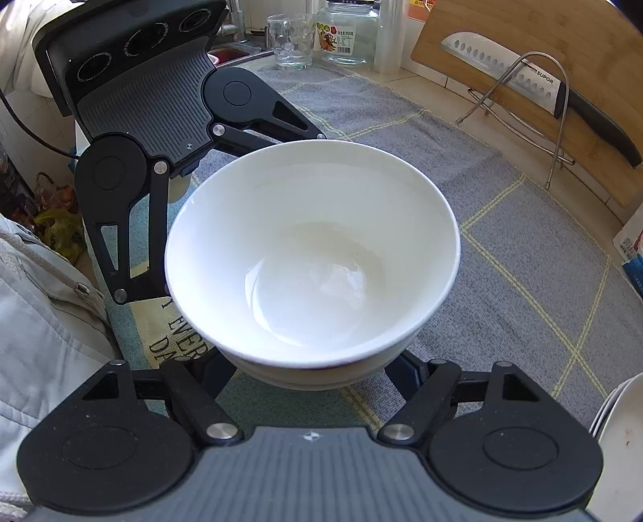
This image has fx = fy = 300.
The depth of point (475, 486) is 1.4 inches.
Between point (560, 188) and point (297, 251), the nearer to the camera turns out to be point (297, 251).
Looking through the camera, point (231, 89) is about 5.8 inches away.
The image puts point (234, 330) at a depth of 4.2 inches.
Point (539, 159) sits 12.0 inches from the camera.
The distance of point (539, 159) from point (560, 188) is about 2.3 inches.
The range from the camera to point (349, 191) is 5.3 inches.
